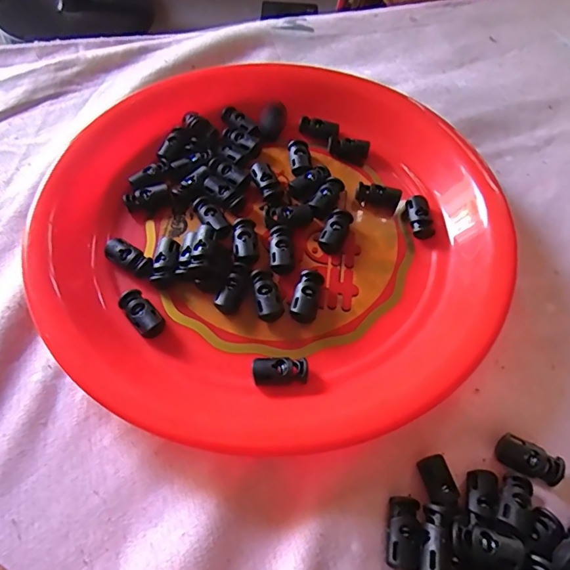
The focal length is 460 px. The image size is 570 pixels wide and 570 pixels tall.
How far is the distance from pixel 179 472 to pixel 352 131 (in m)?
0.238

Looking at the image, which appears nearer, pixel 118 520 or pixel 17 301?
pixel 118 520

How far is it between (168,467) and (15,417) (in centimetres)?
7.7

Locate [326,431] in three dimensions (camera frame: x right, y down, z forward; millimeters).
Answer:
(18, 62, 196)

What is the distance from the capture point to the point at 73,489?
0.667ft

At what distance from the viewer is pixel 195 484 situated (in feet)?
0.673

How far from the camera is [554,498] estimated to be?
0.209 m

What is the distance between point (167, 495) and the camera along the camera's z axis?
203mm

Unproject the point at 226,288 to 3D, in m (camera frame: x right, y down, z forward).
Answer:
(-0.031, 0.002, 0.242)

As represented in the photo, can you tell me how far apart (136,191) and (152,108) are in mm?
65

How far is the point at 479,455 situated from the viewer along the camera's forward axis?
219 millimetres

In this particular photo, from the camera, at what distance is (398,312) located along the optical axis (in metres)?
0.251

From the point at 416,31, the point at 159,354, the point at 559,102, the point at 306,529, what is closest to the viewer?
the point at 306,529

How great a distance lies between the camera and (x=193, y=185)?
0.927ft

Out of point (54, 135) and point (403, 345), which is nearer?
point (403, 345)

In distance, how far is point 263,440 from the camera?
0.640 feet

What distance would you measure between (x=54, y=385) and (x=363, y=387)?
0.497ft

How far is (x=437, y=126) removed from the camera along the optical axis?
29.1cm

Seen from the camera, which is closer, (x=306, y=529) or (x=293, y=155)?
(x=306, y=529)

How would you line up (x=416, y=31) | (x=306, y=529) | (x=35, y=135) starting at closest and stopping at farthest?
1. (x=306, y=529)
2. (x=35, y=135)
3. (x=416, y=31)

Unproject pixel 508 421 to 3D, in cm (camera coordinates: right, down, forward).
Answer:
(11.1, 6.7, 22.7)

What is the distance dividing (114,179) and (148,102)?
0.060 meters

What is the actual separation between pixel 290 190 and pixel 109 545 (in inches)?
8.15
